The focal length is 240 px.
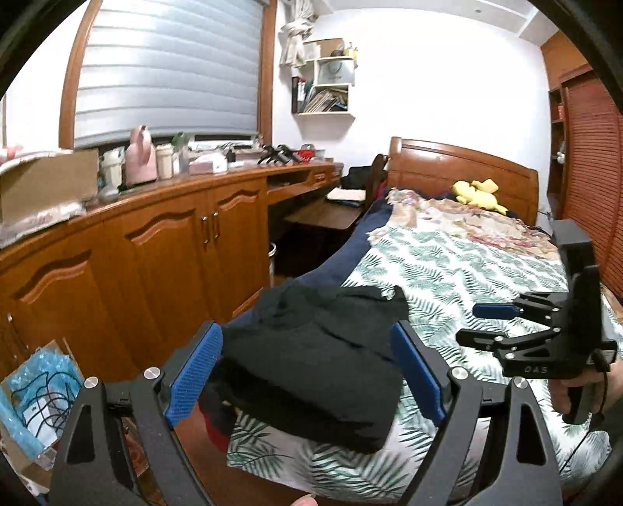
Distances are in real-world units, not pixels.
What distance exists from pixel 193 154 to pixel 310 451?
3.828ft

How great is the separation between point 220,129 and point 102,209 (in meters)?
1.063

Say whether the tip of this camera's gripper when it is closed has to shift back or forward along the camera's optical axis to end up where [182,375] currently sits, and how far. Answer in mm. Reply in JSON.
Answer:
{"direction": "back", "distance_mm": 57}

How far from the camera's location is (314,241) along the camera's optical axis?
137.6 centimetres

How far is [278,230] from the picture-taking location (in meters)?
1.453

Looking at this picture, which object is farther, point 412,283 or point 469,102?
point 469,102

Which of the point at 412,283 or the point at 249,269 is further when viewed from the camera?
the point at 249,269

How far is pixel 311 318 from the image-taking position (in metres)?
0.344

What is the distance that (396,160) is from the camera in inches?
69.26

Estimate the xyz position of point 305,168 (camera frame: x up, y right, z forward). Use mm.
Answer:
(567, 3, 1376)

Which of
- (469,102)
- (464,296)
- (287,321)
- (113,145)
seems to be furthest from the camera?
(469,102)

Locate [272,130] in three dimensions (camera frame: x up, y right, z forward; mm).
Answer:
(992, -248, 1611)

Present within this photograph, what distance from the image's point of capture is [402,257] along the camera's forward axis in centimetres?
74.1

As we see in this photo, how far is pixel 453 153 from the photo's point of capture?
1.549m

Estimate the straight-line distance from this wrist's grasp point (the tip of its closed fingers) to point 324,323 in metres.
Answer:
0.219

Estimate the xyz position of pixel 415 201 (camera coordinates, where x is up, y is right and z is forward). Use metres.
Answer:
(0.413, 0.745, 1.474)

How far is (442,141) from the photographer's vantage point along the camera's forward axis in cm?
159.4

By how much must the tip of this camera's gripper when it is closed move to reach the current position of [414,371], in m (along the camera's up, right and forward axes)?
(-0.012, 0.047, -0.042)

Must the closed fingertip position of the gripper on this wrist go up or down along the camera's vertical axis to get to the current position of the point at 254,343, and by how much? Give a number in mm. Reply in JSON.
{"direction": "down", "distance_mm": 56}

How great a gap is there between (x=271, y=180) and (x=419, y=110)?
4.810 feet

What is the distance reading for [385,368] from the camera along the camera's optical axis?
11.38 inches

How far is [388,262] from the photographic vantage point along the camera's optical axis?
70.4cm

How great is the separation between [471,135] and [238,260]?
2.041 metres

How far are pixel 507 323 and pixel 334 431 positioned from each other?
19.01 inches

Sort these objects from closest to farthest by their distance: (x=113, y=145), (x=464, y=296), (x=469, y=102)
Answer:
1. (x=464, y=296)
2. (x=113, y=145)
3. (x=469, y=102)

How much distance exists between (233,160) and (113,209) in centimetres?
91.4

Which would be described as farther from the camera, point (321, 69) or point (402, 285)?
point (321, 69)
